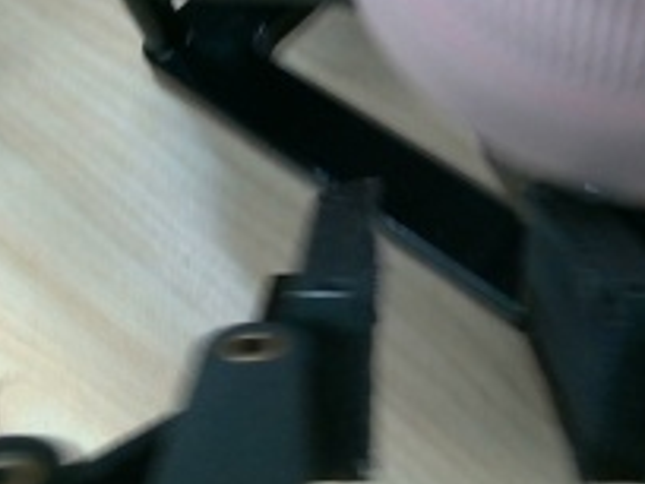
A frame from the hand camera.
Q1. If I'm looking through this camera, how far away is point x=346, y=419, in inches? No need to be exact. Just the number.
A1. 3

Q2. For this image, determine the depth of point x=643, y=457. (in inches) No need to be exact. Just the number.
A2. 3

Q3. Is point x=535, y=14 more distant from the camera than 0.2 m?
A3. No

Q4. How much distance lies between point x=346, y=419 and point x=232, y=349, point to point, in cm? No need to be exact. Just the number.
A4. 2

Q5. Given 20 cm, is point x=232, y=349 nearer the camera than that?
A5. Yes

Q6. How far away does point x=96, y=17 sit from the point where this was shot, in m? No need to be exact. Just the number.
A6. 0.30

